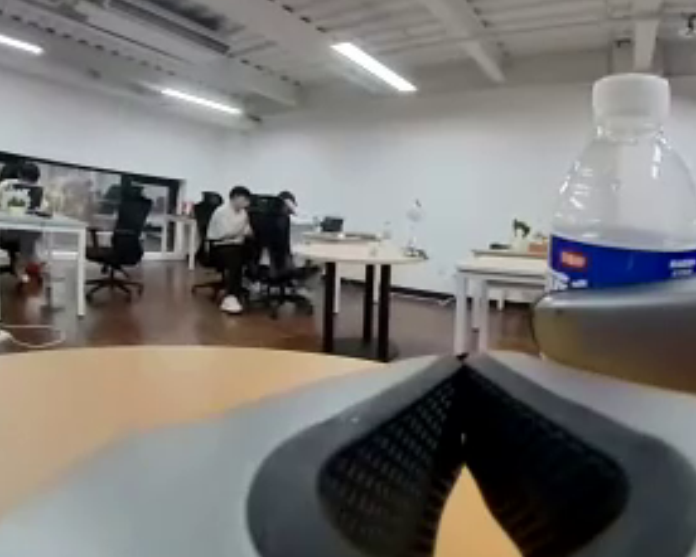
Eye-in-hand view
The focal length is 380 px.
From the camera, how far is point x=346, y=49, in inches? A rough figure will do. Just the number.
100
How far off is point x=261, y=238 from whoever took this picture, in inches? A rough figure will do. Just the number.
130
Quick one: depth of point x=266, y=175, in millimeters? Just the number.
5064
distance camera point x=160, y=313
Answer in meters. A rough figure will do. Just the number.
3.06
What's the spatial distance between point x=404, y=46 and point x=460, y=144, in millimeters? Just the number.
1224
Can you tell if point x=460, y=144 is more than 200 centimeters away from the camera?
yes
